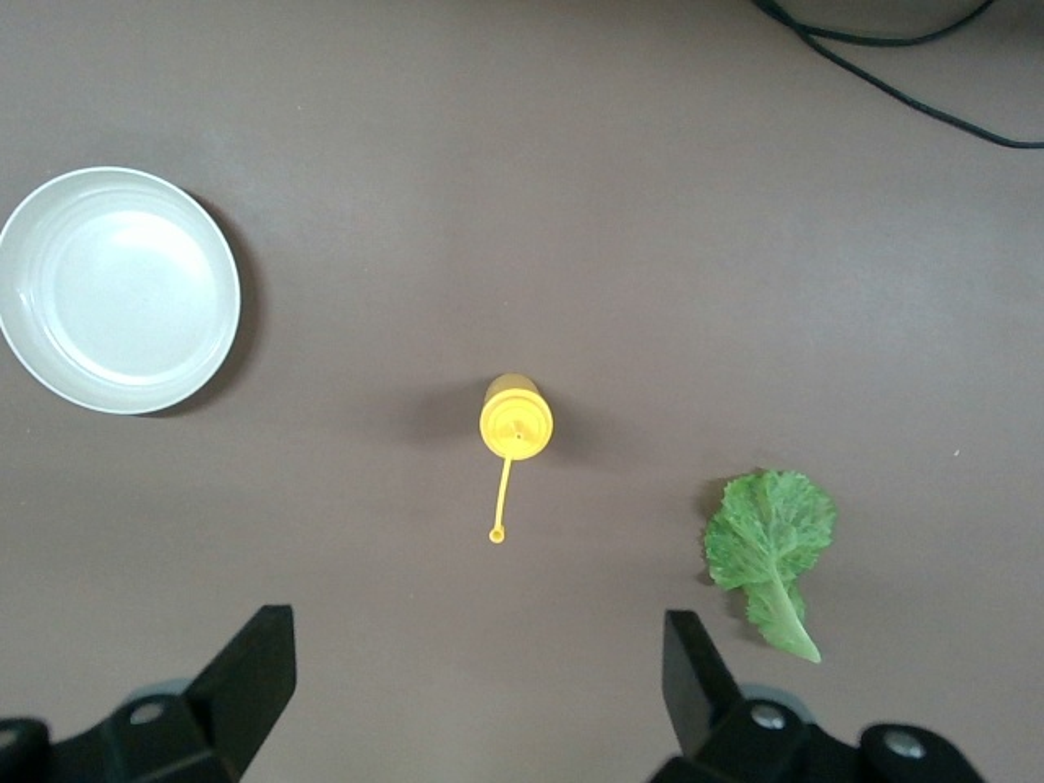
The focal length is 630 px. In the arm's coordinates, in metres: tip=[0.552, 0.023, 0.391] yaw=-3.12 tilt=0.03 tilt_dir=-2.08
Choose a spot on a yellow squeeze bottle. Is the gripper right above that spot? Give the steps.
Yellow squeeze bottle: pixel (516, 423)
Spot straight below the gripper: (499, 454)
Gap right in the image ≈ 0.011 m
Gap up in the image ≈ 0.020 m
Image right, in the arm's axes = (cos(yaw), sin(yaw)) = (cos(-3.12), sin(-3.12)) = (-1.000, -0.022)
Image up, in the arm's axes = (-sin(yaw), cos(yaw)) = (0.022, -1.000)
Move = gap right · image right + gap up · image up = 0.011 · (-1.000, -0.022) + 0.020 · (0.022, -1.000) = (-0.011, -0.020) m
Goal = tip + move = (0.552, 0.023) + (-0.011, -0.020) = (0.541, 0.003) m
Distance to move = √((-0.011)² + (-0.020)²) = 0.023 m
Lined up (within 0.02 m)? 0.023 ≥ 0.02, so no
